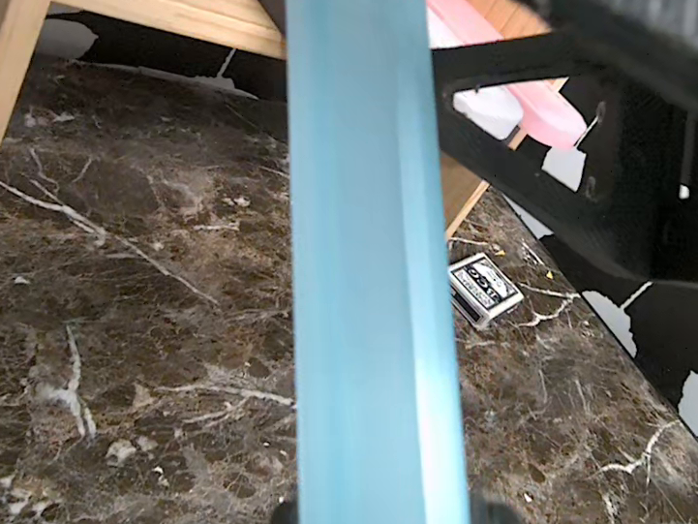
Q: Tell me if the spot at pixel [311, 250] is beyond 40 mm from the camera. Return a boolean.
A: true
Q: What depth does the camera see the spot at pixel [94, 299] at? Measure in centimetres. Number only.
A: 44.2
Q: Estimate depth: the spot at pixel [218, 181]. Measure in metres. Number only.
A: 0.594
